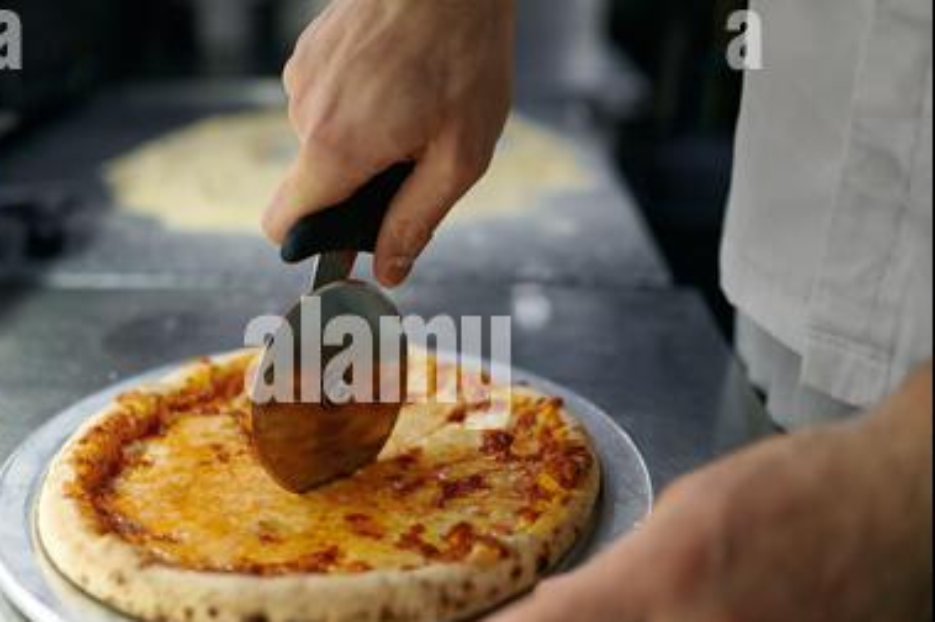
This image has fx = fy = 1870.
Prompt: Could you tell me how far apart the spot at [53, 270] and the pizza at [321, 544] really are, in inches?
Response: That's roughly 20.8in.

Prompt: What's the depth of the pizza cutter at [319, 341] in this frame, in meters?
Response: The camera is 0.959m from the pizza cutter at [319, 341].

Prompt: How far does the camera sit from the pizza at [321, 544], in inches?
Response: That's 36.1in.

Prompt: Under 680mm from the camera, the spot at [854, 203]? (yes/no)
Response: No

